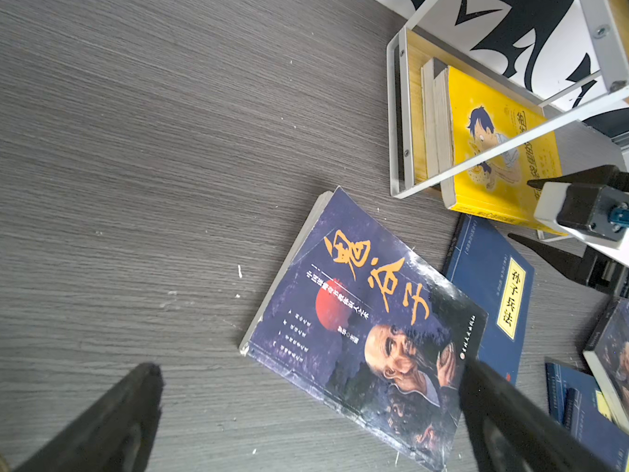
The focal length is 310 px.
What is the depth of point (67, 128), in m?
0.228
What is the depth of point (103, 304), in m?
0.208
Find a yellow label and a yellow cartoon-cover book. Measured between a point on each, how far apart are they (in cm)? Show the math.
Yellow label: at (514, 286), depth ≈ 39.6 cm
Yellow cartoon-cover book: at (492, 193), depth ≈ 33.1 cm
Offset across the image ≈ 12.7 cm
Depth offset = 39.6 − 33.1 = 6.5 cm
Distance = √(offset across the image² + depth offset²) = √(12.7² + 6.5²) = 14.3 cm
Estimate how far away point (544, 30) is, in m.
0.513
